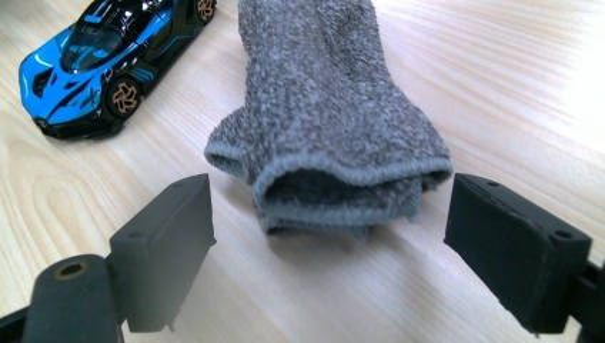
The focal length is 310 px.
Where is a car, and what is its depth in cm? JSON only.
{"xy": [89, 75], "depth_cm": 16.9}
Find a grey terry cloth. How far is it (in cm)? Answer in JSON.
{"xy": [334, 147], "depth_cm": 9.9}
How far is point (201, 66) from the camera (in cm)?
19.8
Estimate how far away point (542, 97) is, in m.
0.159
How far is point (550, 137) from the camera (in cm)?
14.7
